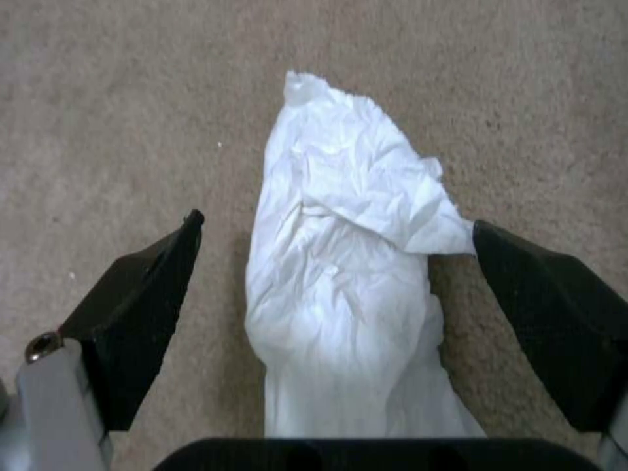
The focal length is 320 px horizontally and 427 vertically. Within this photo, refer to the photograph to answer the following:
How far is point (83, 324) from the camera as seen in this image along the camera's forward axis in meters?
0.070

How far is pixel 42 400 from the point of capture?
2.27 inches

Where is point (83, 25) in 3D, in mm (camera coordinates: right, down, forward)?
(-143, -98, 195)

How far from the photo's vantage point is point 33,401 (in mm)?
58

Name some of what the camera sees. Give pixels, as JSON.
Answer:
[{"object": "crumpled white paper", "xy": [347, 275]}]

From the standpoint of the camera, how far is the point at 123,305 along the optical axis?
2.94 inches

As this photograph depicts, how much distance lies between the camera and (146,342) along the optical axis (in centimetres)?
8.3

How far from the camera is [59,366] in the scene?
0.062 m

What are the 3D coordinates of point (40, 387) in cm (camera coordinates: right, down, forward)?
(-5.1, 2.1, 5.9)

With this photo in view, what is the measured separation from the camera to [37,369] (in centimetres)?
6.2

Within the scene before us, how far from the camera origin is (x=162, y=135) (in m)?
0.169
